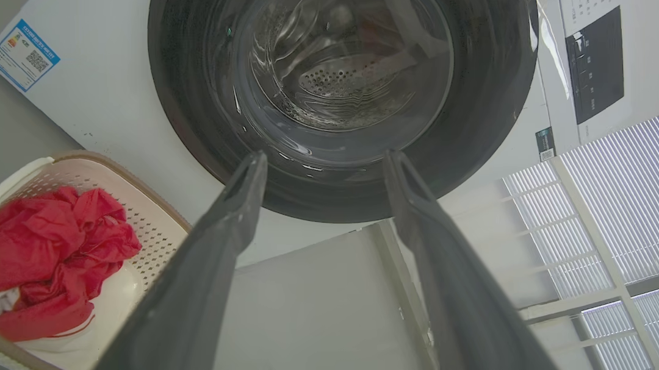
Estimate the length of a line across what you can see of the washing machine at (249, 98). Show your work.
Physical size ≈ 97.2 cm
Opposite edges: (27, 98), (631, 98)
Apparent size = 631 − 27 = 604 px
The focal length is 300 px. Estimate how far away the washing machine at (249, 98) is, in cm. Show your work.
Depth = focal length × physical size / apparent size = 300 × 97.2 / 604 = 48.3 cm
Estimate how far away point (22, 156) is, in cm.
45.3
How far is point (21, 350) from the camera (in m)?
0.28
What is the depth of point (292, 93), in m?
0.49
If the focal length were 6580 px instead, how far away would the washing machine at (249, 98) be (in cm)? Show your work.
Depth = focal length × physical size / apparent size = 6580 × 97.2 / 604 = 1058.9 cm
